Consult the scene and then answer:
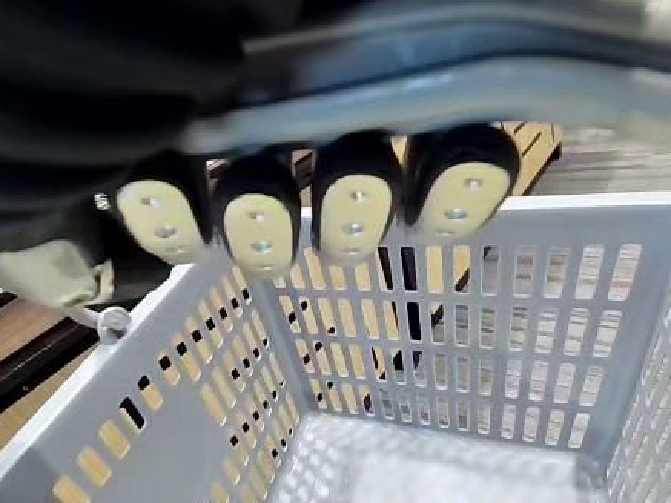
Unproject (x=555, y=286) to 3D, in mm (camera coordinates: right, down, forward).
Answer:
(119, 20, 277)

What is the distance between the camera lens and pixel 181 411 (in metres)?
0.256

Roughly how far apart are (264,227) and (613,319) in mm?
252

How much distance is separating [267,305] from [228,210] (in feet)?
0.897

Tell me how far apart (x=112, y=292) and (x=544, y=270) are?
238 mm

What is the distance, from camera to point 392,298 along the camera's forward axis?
0.310 m

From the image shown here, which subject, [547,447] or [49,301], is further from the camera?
[547,447]

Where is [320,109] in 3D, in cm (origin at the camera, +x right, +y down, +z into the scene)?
(-0.2, -2.1, 6.9)

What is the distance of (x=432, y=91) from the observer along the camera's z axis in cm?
6.6

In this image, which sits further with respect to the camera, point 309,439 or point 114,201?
point 309,439

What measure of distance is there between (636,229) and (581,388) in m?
0.110

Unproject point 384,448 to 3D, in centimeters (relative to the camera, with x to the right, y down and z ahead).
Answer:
(3.6, 15.0, 35.4)

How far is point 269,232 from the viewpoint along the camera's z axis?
8.3cm

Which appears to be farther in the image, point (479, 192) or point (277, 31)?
point (479, 192)

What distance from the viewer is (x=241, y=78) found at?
65 millimetres

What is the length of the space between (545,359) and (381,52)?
28.3 cm

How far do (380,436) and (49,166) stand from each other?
0.351 metres

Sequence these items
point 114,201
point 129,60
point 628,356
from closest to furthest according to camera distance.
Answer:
point 129,60, point 114,201, point 628,356

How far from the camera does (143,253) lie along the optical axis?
0.096 metres

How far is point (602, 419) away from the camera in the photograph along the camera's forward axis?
30.7 cm

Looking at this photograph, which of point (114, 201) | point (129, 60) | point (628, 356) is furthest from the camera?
point (628, 356)

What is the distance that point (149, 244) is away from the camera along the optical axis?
3.30 inches

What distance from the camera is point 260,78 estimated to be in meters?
0.066
